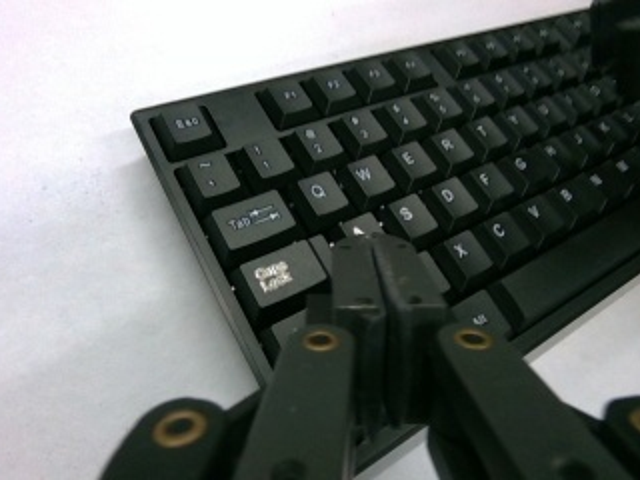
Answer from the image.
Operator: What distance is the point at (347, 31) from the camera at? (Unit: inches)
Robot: roughly 8.6 in
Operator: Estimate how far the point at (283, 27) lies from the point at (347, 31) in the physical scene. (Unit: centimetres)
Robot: roughly 3.3 cm
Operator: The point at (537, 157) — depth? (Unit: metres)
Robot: roughly 0.170 m
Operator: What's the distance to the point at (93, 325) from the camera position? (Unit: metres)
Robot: roughly 0.127 m
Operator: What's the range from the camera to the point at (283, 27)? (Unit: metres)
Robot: roughly 0.211 m
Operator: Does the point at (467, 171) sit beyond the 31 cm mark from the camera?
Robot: no
